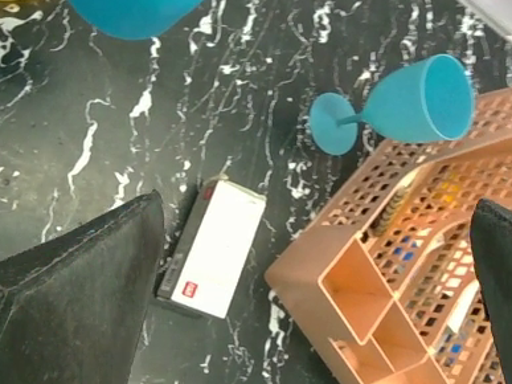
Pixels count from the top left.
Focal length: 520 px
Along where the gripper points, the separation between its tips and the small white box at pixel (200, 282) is 0.11 metres.
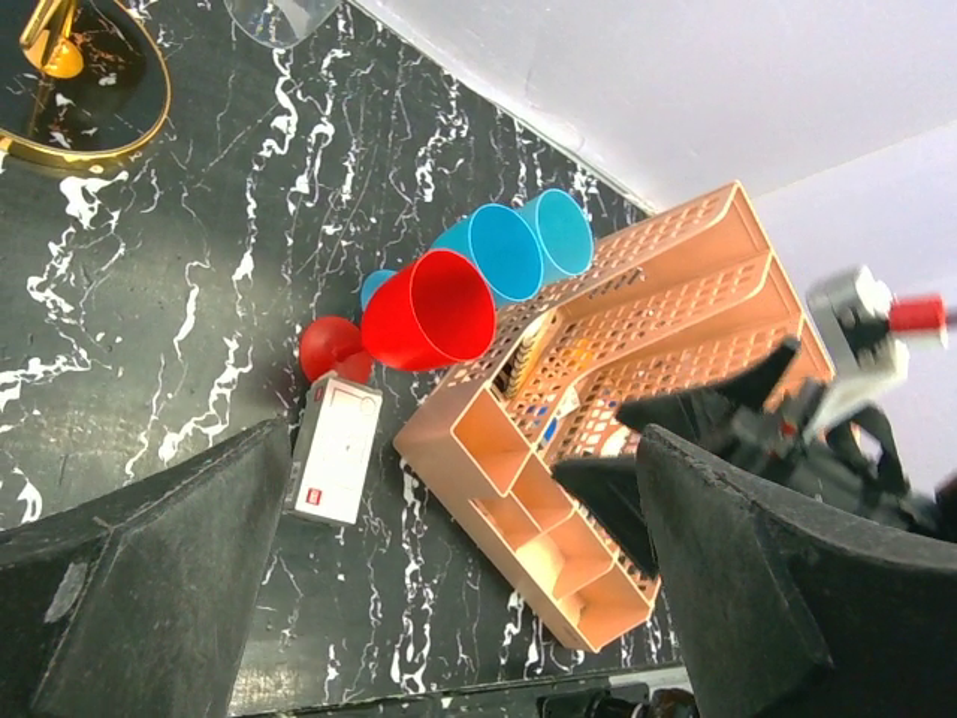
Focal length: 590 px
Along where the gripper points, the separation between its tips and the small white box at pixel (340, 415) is 0.20 metres.
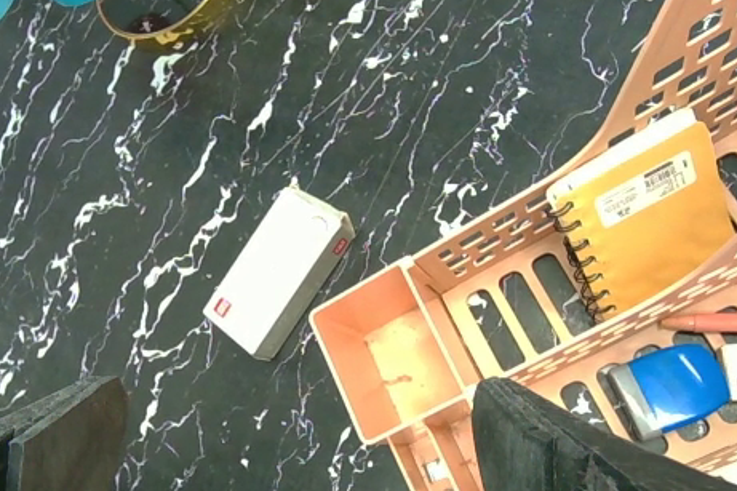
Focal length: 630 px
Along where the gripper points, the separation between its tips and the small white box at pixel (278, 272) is 0.22 metres.
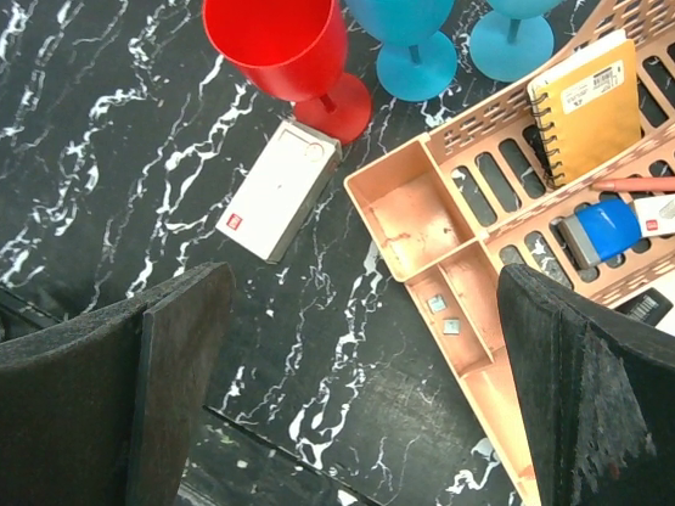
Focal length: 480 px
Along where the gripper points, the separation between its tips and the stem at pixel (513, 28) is 0.30 metres.
